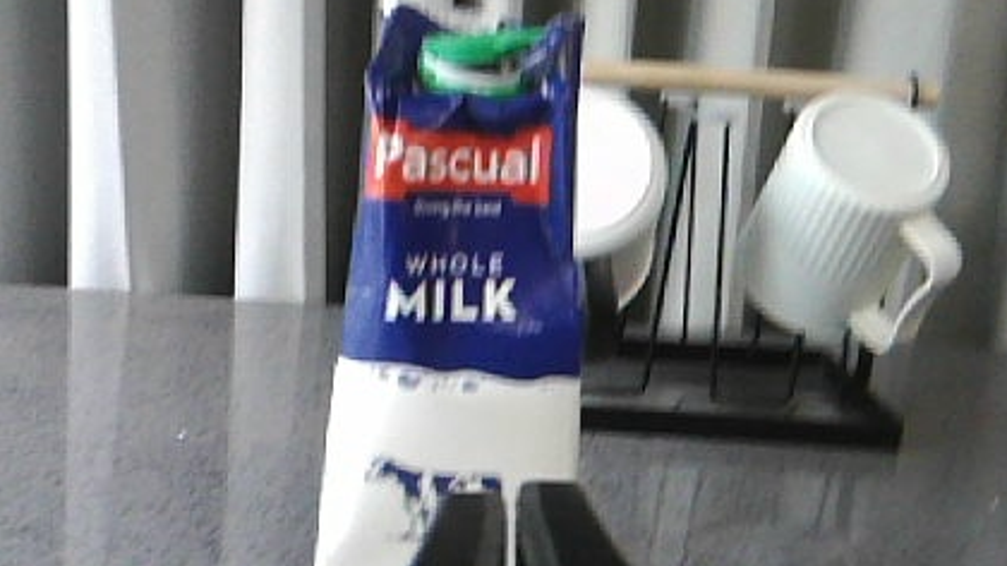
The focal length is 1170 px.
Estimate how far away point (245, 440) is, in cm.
54.5
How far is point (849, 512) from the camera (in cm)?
52.1
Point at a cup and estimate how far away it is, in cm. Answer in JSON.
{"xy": [840, 221], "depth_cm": 55.4}
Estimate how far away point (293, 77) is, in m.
0.743
